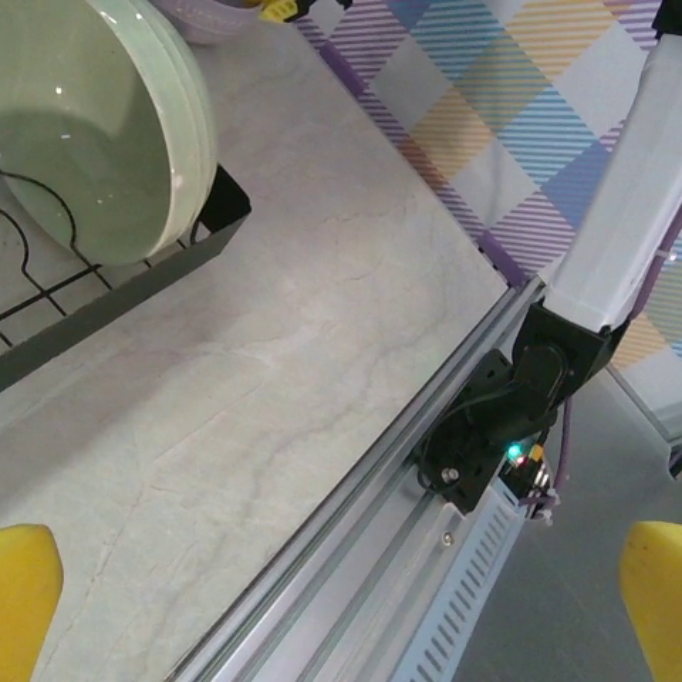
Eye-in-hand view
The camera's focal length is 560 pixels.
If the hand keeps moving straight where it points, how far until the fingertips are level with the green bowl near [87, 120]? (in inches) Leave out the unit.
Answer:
12.7
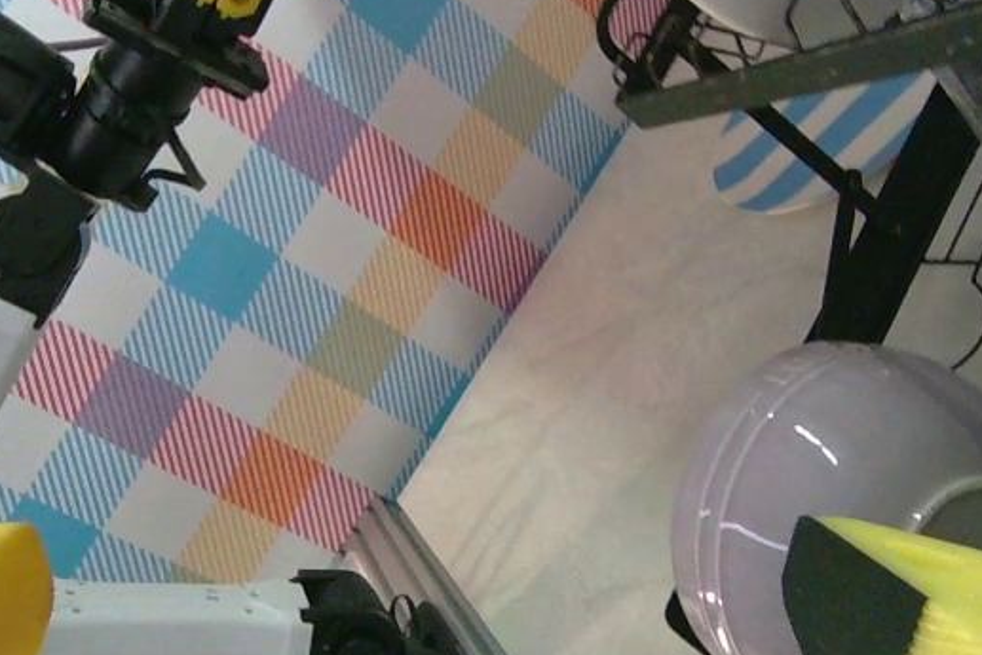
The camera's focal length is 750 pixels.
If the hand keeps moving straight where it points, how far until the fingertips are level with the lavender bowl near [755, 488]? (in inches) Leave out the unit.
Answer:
5.6
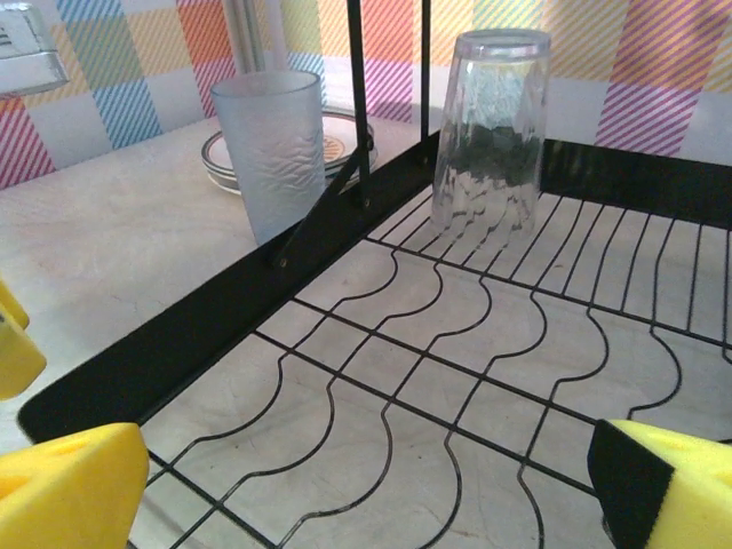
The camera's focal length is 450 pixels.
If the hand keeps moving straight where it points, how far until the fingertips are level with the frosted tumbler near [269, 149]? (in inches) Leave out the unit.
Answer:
10.5
